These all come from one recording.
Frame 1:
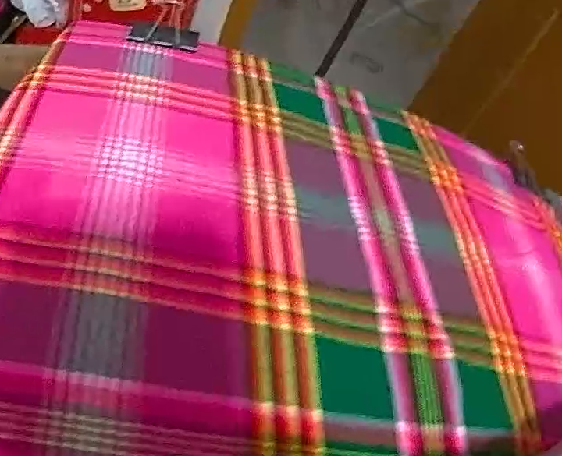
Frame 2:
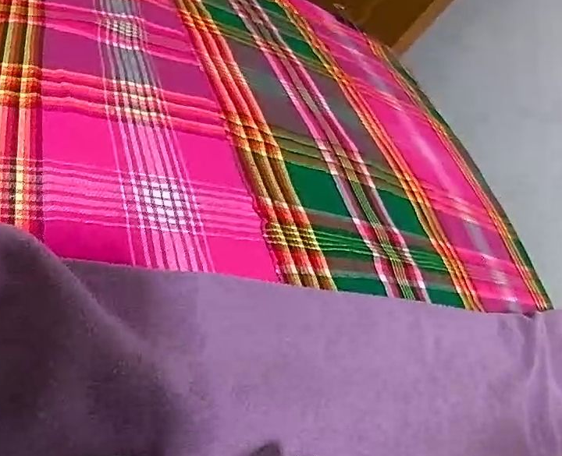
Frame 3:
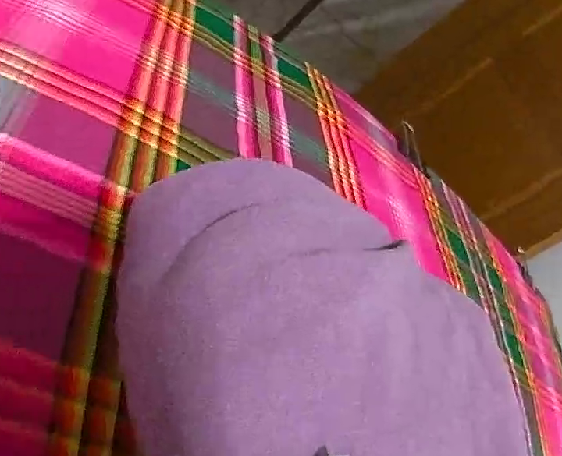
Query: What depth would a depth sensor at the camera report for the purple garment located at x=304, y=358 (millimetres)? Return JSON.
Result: {"estimate_mm": 131}
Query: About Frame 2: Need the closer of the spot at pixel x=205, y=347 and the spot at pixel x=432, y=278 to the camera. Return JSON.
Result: {"estimate": "spot at pixel x=205, y=347"}
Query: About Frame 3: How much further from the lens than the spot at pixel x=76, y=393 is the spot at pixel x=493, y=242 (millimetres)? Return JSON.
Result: {"estimate_mm": 423}
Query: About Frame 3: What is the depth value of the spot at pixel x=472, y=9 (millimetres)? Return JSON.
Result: {"estimate_mm": 1552}
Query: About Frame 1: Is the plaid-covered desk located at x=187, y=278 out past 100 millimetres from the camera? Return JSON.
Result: {"estimate": true}
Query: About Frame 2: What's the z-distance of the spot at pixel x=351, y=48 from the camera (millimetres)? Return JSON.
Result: {"estimate_mm": 511}
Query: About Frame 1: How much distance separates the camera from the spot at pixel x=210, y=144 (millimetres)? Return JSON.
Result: {"estimate_mm": 261}
